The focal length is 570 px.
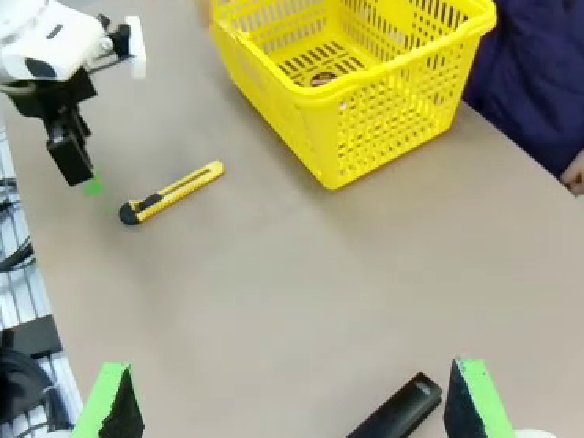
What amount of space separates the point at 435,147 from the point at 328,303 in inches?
10.00

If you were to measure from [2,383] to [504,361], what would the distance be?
0.646 metres

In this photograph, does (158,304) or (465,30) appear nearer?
(465,30)

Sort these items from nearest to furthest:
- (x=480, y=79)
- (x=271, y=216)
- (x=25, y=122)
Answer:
1. (x=271, y=216)
2. (x=480, y=79)
3. (x=25, y=122)

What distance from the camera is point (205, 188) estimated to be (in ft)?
2.346

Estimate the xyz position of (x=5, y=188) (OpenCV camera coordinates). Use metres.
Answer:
(-0.529, -0.053, 0.964)

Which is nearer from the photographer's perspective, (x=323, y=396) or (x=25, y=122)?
(x=323, y=396)

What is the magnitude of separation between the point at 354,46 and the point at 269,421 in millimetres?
562

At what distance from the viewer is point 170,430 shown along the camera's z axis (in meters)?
0.529

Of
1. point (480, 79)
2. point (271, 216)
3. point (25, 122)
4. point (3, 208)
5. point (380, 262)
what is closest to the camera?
point (380, 262)

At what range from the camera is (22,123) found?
854 mm

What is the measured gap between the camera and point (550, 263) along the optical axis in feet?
1.916

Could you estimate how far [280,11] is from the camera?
0.807 metres

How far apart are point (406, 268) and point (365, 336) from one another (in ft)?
0.297

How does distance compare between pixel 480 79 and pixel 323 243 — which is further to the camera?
pixel 480 79

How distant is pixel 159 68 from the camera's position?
0.888 meters

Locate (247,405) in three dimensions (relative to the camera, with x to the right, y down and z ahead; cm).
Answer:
(-4.3, 18.2, 53.7)

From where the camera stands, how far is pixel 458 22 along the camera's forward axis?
0.618 m

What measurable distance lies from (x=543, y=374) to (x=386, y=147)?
0.308 m

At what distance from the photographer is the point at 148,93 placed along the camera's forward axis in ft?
2.787

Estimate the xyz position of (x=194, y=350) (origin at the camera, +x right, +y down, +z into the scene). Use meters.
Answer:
(-0.101, 0.137, 0.580)

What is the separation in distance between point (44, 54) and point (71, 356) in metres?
0.330

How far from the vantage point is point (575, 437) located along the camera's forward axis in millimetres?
468
